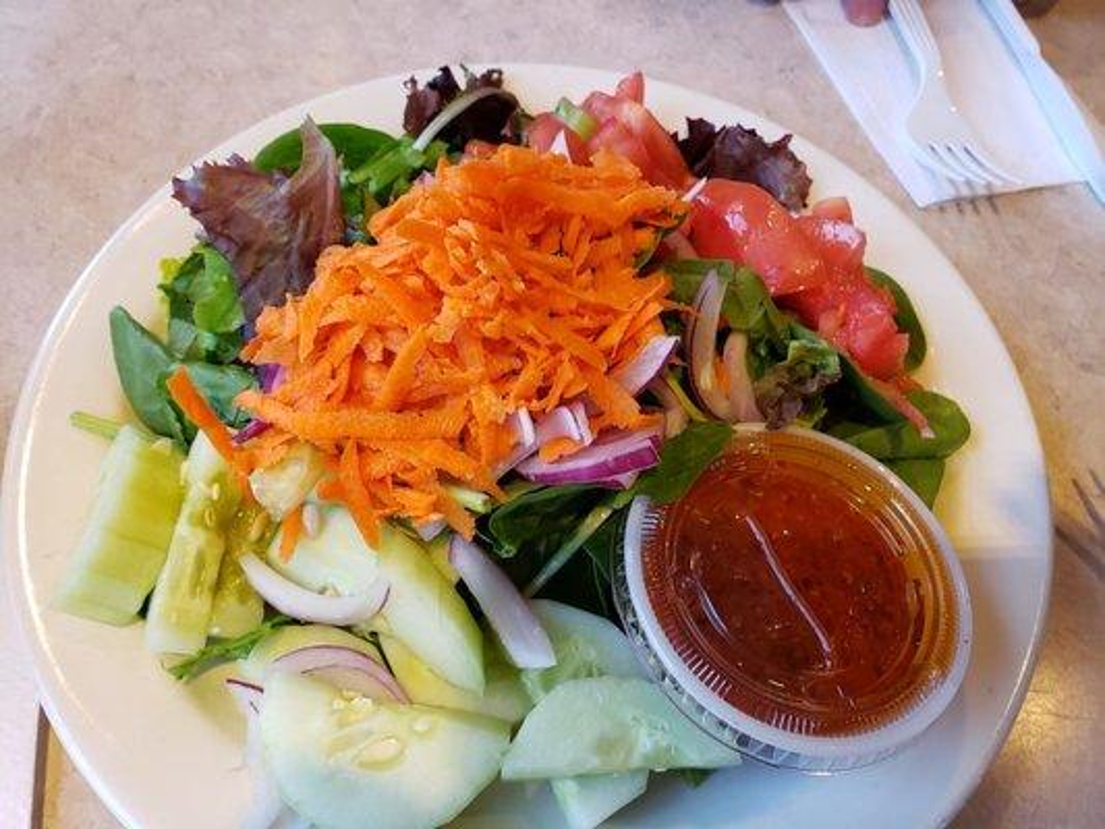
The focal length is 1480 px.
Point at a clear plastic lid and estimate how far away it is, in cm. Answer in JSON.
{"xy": [739, 655], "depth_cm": 31.3}
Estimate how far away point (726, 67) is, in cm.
50.8
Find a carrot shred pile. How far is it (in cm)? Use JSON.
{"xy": [463, 328], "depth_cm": 32.3}
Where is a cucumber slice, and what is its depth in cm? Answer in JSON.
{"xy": [608, 732], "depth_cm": 31.3}
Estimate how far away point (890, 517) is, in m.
0.33
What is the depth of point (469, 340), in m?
0.32
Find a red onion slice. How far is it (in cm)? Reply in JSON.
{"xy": [707, 347], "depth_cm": 35.4}
